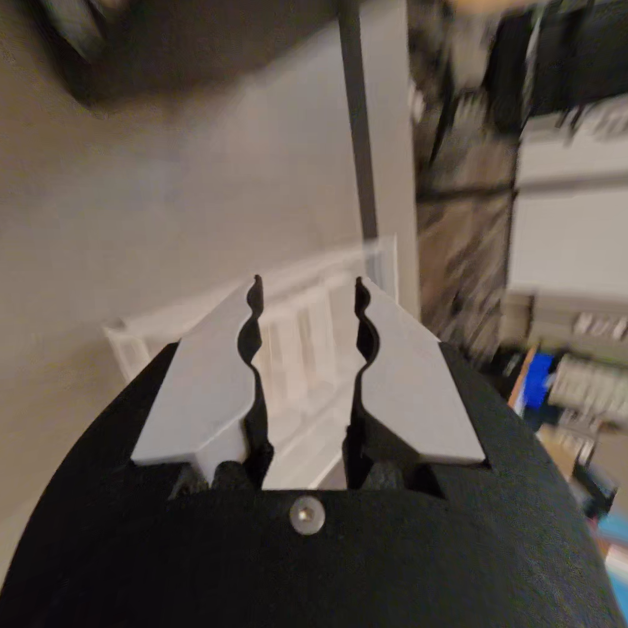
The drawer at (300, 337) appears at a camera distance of 16.0 in.
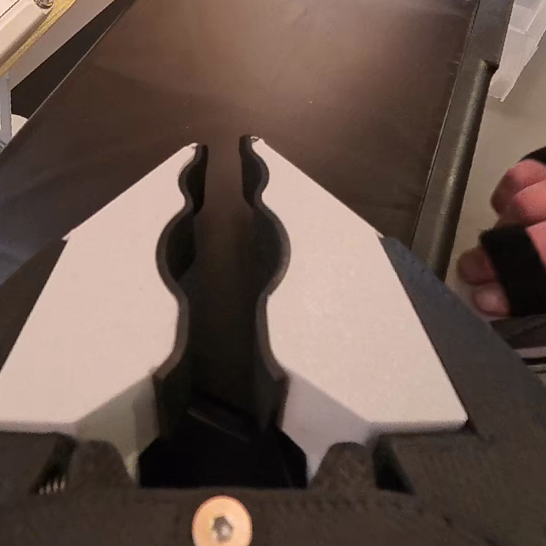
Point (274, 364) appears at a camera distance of 2.9 in.
